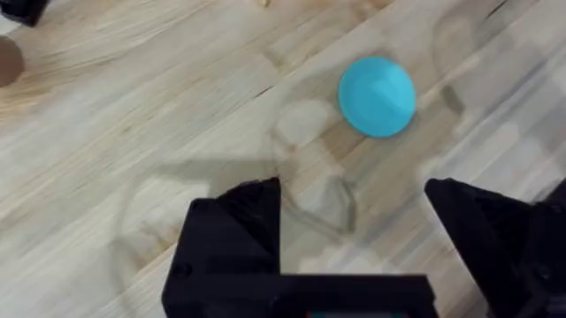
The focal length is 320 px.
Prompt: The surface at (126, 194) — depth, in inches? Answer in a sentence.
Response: The distance from the camera to the surface at (126, 194) is 15.1 in.

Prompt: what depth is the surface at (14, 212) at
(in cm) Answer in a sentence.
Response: From the lens, the surface at (14, 212) is about 35.8 cm away.

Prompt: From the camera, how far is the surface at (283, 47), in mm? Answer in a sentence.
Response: From the lens, the surface at (283, 47) is about 441 mm away.

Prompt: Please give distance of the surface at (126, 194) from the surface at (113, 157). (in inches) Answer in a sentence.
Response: A straight line from the surface at (126, 194) to the surface at (113, 157) would be 1.9 in long.

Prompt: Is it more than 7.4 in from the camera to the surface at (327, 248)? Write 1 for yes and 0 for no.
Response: 1

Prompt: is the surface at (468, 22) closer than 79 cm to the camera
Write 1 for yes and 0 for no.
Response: 1

